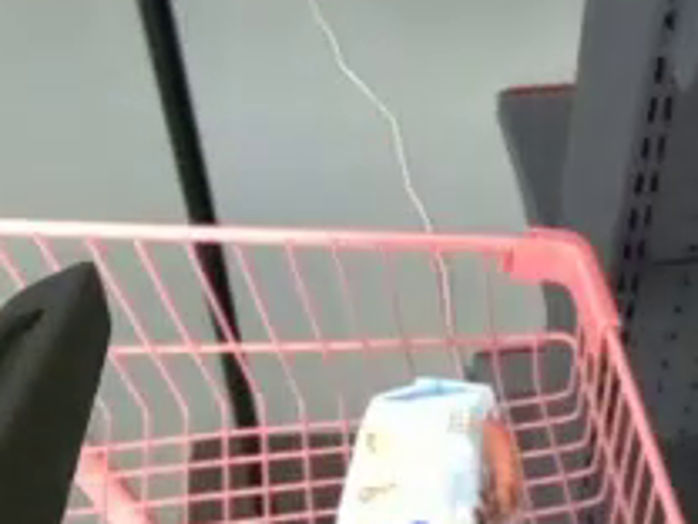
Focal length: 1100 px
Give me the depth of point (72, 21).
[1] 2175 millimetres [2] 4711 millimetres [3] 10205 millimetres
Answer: 1
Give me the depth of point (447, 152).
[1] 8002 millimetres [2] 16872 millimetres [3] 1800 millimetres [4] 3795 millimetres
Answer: 3
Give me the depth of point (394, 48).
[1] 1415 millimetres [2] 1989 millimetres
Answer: 2
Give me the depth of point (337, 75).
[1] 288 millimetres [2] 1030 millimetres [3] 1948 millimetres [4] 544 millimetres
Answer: 3
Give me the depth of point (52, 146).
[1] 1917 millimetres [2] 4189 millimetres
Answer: 1
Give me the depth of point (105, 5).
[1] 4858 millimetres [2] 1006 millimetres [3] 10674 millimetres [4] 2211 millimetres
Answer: 4
